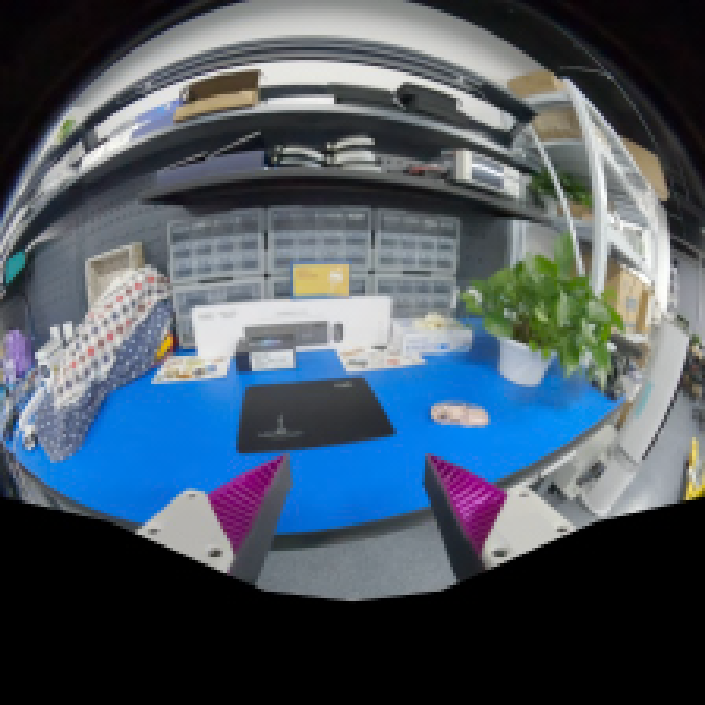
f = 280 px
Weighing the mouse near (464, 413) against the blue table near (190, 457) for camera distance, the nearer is the blue table.
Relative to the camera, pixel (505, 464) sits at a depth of 35.8 cm.
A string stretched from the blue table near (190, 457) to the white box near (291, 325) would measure 42.9 cm.
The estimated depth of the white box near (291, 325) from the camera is 70.2 cm.
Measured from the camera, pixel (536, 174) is 70.5 cm away.
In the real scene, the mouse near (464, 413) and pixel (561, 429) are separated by 22.8 cm, point to point.
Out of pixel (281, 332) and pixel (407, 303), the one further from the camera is pixel (407, 303).
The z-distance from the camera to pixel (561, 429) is 41.5 cm.
